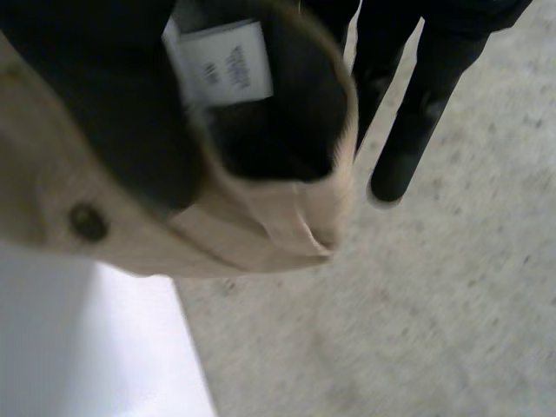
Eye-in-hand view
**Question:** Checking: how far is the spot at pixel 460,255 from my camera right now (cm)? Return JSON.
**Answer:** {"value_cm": 44.9}

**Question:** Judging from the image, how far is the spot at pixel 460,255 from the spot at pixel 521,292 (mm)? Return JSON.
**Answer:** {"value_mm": 81}

